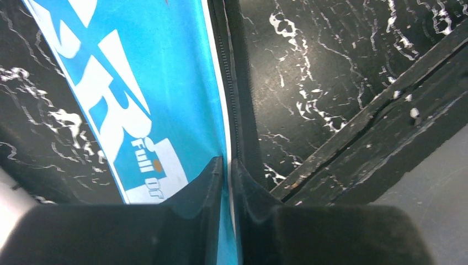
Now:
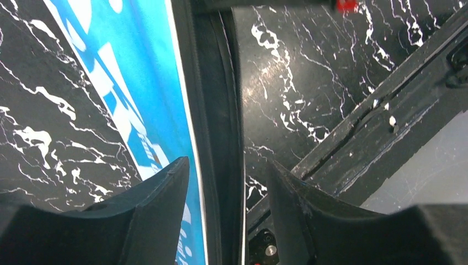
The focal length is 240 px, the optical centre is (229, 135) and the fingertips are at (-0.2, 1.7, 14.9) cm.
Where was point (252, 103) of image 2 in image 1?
[268, 91]
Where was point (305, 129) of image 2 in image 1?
[321, 118]
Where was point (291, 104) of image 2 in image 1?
[307, 93]
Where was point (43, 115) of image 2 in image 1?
[75, 99]
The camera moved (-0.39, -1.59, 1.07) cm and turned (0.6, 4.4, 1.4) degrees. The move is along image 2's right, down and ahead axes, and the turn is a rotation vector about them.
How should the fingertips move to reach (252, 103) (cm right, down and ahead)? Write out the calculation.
In image 1: (268, 91)
Lens distortion: small
Without the rotation = (268, 91) rotated by (-0.6, -4.4, -1.4) degrees = (248, 93)
Disparity in y = 93 - 103 = -10 px
Pixels from centre = 93 - 135 = -42 px
Depth = (focal length * move down - pixels from centre * move ahead) / disparity = (240 * (-1.59) - (-42) * 1.07) / (-10) = (-381.6 - (-44.94)) / (-10) = -336.66 / (-10) = 33.7 cm
Right of the camera = (x - centre x) * depth / focal length = (252 - 229) * 33.7 / 240 = 3.2 cm
Down from the camera = (y - centre y) * depth / focal length = (103 - 135) * 33.7 / 240 = -4.5 cm
From the fingertips = (right, down, depth) - fingertips = (3.2, -4.5, 33.7) - (-0.2, 1.7, 14.9) = (3.4, -6.2, 18.8) cm
Would the fingertips close on that exact spot? no
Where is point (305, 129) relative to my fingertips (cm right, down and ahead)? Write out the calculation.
In image 1: (321, 118)
Lens distortion: small
Without the rotation = (321, 118) rotated by (-0.6, -4.4, -1.4) degrees = (300, 119)
Disparity in y = 119 - 129 = -10 px
Pixels from centre = 119 - 135 = -16 px
Depth = (focal length * move down - pixels from centre * move ahead) / disparity = (240 * (-1.59) - (-16) * 1.07) / (-10) = (-381.6 - (-17.12)) / (-10) = -364.48 / (-10) = 36.4 cm
Right of the camera = (x - centre x) * depth / focal length = (305 - 229) * 36.4 / 240 = 11.5 cm
Down from the camera = (y - centre y) * depth / focal length = (129 - 135) * 36.4 / 240 = -0.9 cm
From the fingertips = (right, down, depth) - fingertips = (11.5, -0.9, 36.4) - (-0.2, 1.7, 14.9) = (11.7, -2.6, 21.5) cm
Would the fingertips close on that exact spot? no
